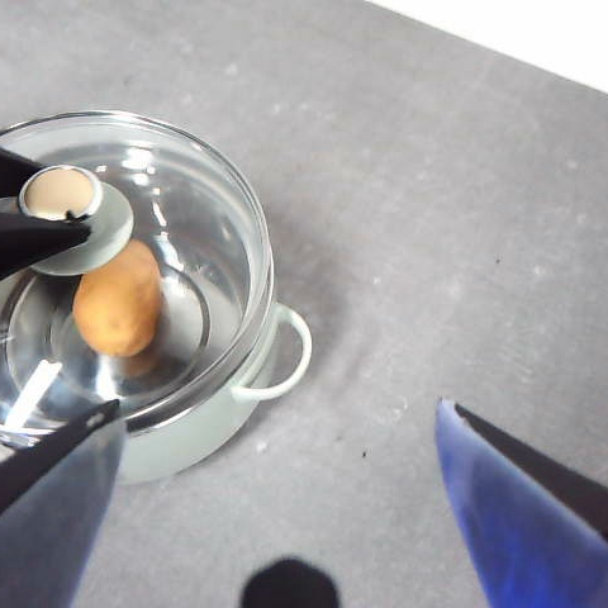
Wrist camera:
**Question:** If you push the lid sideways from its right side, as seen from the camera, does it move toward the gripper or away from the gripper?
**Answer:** Away from the gripper.

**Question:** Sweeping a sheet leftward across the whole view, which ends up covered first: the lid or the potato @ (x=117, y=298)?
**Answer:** The potato.

